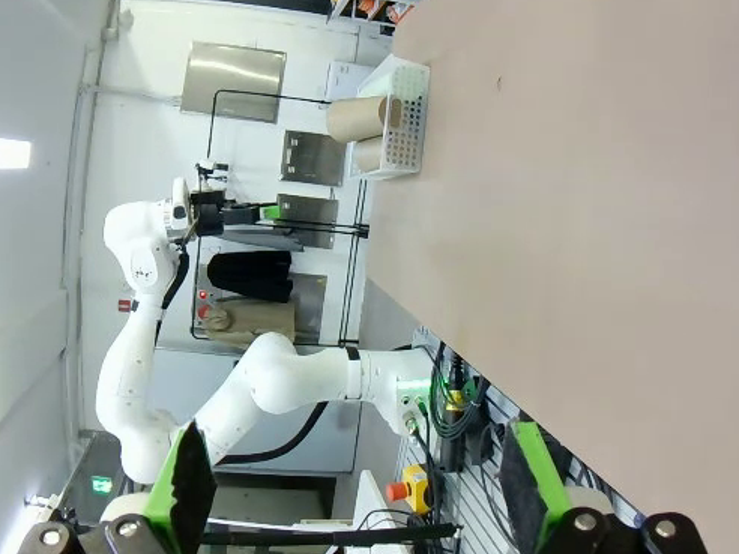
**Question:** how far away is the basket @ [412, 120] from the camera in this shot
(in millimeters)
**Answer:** 907 mm

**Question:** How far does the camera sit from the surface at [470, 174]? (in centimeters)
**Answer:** 72.3 cm

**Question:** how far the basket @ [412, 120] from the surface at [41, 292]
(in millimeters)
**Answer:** 3260 mm

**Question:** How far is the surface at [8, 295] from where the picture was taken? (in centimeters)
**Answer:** 267.9 cm

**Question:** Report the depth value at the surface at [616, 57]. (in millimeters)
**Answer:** 419 mm

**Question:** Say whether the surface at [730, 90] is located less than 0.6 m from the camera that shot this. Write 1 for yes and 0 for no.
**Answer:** 1

